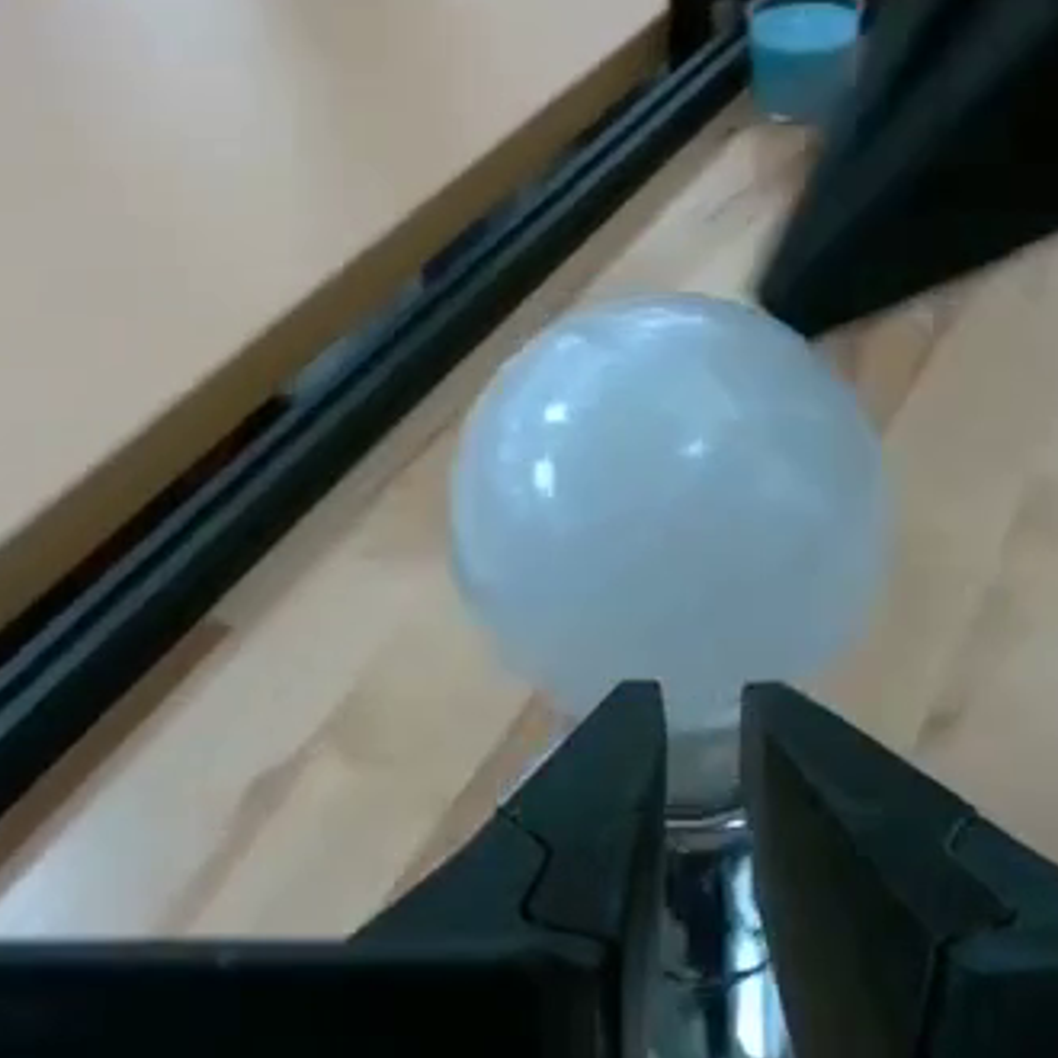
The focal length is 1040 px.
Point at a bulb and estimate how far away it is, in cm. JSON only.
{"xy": [668, 476], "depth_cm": 11.9}
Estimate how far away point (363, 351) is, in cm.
35.8
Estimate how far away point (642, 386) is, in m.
0.123
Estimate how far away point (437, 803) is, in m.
0.255
